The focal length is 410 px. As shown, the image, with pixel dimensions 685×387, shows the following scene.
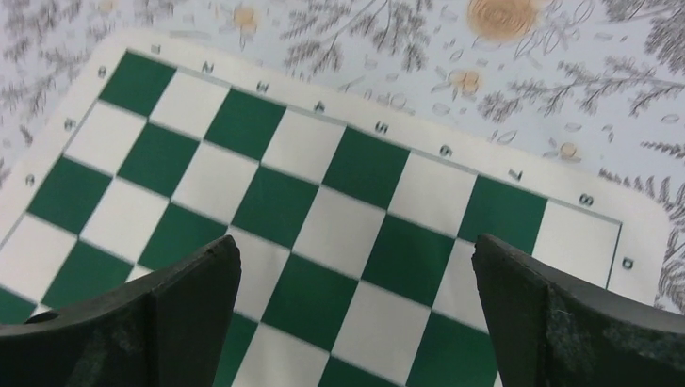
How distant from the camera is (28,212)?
22.7 cm

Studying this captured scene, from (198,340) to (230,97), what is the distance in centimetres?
15.8

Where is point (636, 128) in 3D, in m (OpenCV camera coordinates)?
(0.157, -0.035, 0.209)

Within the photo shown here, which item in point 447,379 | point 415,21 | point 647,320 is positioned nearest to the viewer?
point 647,320

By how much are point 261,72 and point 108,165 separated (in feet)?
0.33

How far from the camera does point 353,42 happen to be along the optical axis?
240 millimetres

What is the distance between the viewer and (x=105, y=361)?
73 mm

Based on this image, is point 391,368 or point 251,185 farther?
point 251,185

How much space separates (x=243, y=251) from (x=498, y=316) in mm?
131

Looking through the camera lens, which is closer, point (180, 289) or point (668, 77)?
point (180, 289)

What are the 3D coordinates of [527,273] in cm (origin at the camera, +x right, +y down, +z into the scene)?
(4.8, 2.1, 10.3)

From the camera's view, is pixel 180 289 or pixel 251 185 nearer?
pixel 180 289

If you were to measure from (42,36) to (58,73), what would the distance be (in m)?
0.03

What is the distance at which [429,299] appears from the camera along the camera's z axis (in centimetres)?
19.3

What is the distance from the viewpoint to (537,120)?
216mm

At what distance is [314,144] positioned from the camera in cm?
22.3

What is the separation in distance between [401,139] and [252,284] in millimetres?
108

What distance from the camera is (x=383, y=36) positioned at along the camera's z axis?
240mm

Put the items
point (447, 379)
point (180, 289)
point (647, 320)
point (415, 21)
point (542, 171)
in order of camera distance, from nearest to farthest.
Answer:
point (647, 320) < point (180, 289) < point (447, 379) < point (542, 171) < point (415, 21)

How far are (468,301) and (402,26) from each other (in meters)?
0.16

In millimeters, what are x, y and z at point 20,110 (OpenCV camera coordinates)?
(-192, -49, 248)

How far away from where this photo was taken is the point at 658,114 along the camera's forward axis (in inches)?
8.30

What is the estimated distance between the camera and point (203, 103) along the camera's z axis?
23.7 centimetres
